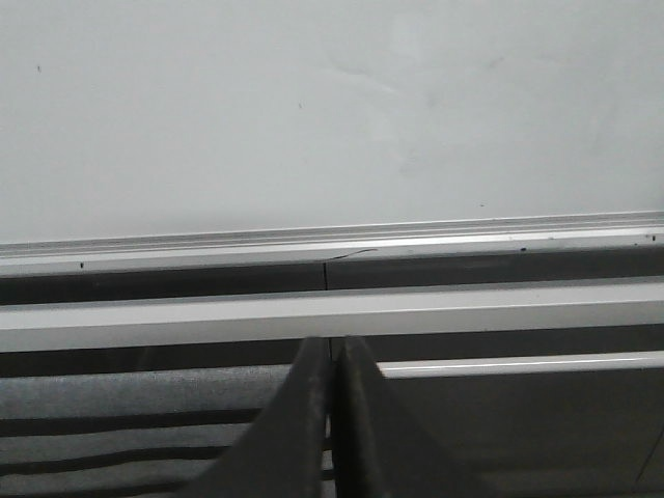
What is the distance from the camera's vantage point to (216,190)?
0.240m

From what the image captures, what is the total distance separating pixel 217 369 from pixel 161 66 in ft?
0.614

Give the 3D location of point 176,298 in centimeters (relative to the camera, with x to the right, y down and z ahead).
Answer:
(-8.8, 4.0, 29.0)

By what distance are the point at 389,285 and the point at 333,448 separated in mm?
185

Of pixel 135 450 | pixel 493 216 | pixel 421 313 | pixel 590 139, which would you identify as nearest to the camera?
pixel 590 139

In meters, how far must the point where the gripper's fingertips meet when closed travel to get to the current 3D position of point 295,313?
0.168

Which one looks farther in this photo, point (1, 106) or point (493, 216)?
point (493, 216)

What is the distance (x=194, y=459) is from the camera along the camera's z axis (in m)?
0.358

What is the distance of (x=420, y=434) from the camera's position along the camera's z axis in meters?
0.075

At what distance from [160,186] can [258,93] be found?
66mm

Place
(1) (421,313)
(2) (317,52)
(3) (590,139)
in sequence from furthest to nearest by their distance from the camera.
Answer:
(1) (421,313) > (3) (590,139) > (2) (317,52)

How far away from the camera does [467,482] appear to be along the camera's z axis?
0.208ft

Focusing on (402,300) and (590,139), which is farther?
(402,300)

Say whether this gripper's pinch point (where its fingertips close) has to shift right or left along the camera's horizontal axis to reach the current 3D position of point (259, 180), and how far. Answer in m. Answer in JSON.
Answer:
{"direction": "left", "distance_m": 0.033}

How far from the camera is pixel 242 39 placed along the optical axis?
0.201 metres

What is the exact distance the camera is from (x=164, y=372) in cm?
31.5

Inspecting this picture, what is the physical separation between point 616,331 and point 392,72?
0.702 ft

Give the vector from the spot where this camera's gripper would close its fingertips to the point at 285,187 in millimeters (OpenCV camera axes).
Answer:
(-22, -52, 123)

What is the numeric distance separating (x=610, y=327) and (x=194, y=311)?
241mm

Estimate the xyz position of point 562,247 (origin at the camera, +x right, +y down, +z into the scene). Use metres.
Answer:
(0.116, 0.010, 0.259)

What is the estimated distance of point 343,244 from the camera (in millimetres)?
256

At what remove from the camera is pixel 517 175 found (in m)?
0.237

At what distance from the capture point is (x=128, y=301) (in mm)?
286

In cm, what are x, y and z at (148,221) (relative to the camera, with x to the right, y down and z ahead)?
(-8.9, -0.3, 25.0)

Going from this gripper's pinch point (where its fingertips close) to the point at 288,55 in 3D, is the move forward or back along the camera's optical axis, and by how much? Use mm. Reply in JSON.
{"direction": "forward", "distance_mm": 88}

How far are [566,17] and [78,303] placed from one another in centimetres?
27.5
